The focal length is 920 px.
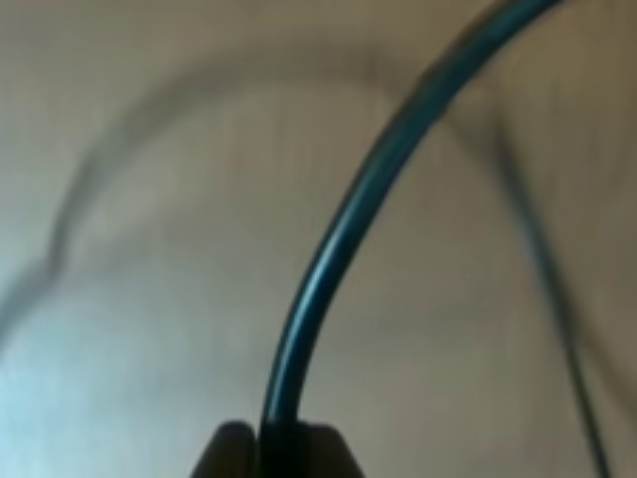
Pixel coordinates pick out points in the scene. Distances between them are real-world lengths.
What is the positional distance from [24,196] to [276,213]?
89mm

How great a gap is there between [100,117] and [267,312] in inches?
3.36

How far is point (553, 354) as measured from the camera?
0.259 meters

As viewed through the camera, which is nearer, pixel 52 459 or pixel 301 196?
pixel 301 196

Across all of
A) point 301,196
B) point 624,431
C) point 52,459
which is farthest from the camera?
point 52,459

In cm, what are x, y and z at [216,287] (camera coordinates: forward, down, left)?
(28.5, 1.4, 3.2)

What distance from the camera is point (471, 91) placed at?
26.6 centimetres

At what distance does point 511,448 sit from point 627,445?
3.0 cm

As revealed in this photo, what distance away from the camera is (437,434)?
26.7cm

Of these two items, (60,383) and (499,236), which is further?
(60,383)

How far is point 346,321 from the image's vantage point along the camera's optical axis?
27.3 centimetres

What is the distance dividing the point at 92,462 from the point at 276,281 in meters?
0.083

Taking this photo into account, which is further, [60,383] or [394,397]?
[60,383]

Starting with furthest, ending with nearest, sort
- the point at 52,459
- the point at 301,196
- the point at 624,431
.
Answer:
1. the point at 52,459
2. the point at 301,196
3. the point at 624,431

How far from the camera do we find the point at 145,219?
0.292 metres

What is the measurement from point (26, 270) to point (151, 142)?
6.0 cm

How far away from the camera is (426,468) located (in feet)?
0.878

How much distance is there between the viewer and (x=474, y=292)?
0.869 feet

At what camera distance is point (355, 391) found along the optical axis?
0.273 m

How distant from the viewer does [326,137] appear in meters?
0.277

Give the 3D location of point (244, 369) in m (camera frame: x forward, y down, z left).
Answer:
(0.283, 0.039, 0.023)

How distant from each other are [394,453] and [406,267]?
53 millimetres

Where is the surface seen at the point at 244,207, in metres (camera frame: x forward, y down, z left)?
(0.284, -0.010, 0.023)
